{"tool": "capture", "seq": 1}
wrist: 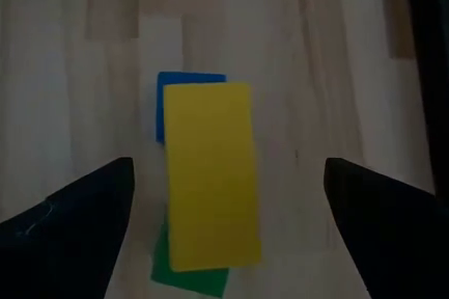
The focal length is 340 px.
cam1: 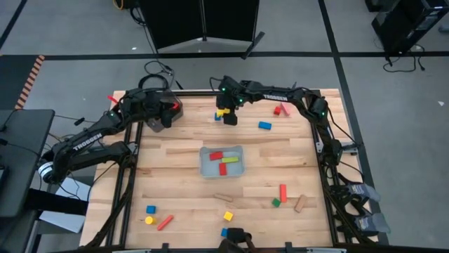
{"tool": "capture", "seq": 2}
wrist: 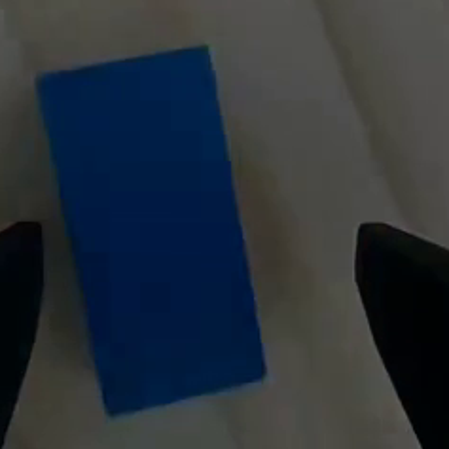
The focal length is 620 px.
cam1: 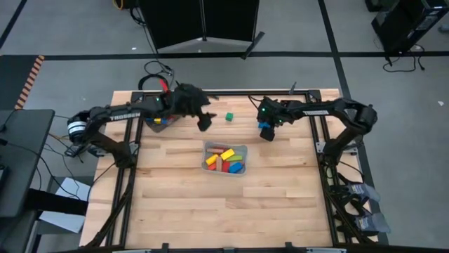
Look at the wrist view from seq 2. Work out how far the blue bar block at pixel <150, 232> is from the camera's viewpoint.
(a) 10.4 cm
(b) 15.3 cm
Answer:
a
